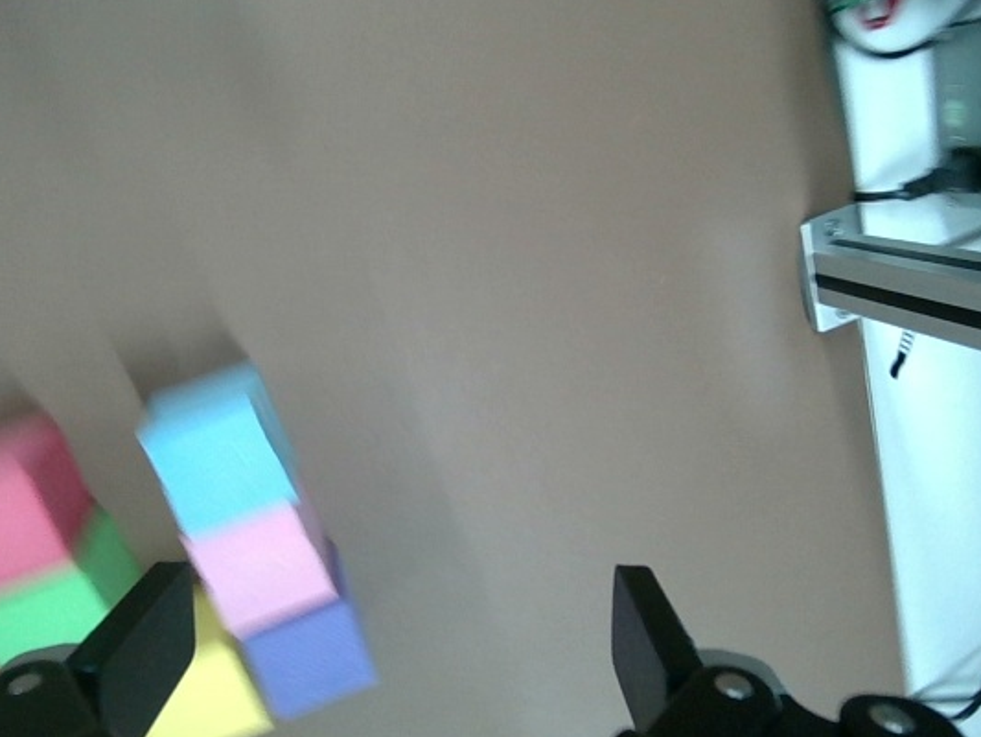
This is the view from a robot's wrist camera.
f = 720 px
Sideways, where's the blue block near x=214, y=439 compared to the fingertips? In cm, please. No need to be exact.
Left 10cm.

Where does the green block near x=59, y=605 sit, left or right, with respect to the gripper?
Left.

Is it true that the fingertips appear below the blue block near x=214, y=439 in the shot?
Yes.

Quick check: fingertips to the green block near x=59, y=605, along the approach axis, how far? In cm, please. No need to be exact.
About 19cm.

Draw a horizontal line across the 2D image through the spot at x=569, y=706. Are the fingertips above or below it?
Above.

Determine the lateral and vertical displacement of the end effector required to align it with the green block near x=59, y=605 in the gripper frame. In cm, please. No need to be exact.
Left 19cm, down 9cm.

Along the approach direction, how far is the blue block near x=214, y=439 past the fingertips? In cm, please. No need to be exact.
About 19cm.

